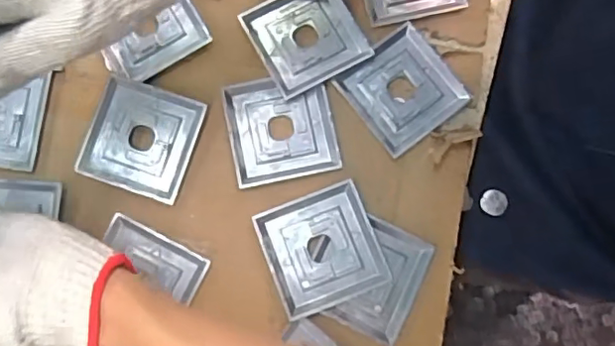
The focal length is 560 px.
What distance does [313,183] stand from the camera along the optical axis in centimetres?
48.5

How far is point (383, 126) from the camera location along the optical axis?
49.3 centimetres

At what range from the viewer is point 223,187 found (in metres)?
0.48

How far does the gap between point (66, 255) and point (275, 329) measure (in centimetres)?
18.5

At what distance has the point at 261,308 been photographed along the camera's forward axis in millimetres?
478

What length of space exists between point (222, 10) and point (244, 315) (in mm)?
263

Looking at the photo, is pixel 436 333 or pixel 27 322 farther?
pixel 436 333

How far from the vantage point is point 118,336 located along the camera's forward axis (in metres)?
0.35

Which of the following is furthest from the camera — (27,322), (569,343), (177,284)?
(569,343)

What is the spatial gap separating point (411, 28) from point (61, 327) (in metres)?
0.36

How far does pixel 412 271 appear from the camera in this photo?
0.48 m

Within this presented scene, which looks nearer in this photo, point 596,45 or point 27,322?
point 27,322

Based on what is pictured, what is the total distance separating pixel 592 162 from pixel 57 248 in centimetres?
42.9

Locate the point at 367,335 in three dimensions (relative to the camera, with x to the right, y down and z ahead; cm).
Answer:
(4.8, 13.2, 47.5)

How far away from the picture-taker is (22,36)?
27.6cm

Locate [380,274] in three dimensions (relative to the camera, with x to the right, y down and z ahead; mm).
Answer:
(59, 82, 474)

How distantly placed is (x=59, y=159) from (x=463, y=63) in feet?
1.19

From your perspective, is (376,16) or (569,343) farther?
(569,343)

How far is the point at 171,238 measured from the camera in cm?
47.6

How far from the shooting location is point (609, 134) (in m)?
0.48

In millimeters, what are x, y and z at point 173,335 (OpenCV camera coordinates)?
(-80, 96, 340)

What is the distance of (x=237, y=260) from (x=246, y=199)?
0.168 feet

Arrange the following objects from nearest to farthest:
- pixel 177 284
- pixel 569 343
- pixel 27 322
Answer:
1. pixel 27 322
2. pixel 177 284
3. pixel 569 343
